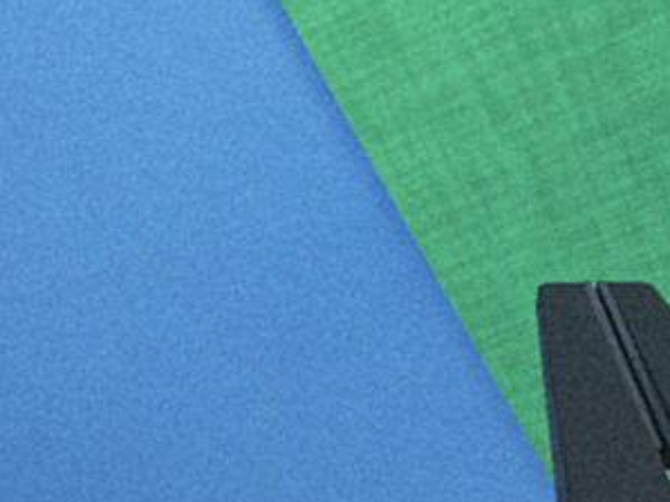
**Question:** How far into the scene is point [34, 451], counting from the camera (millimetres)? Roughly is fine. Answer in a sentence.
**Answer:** Point [34, 451] sits 327 mm from the camera.

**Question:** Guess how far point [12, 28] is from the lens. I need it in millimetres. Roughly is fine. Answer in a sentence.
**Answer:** The distance from the camera to point [12, 28] is 223 mm.

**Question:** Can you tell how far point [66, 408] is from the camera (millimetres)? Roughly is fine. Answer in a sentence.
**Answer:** Point [66, 408] sits 314 mm from the camera.

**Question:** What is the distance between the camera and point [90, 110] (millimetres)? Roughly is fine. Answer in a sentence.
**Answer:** The distance from the camera to point [90, 110] is 239 mm.

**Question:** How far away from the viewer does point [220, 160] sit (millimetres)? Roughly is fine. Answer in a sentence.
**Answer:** From where the picture was taken, point [220, 160] is about 250 mm away.

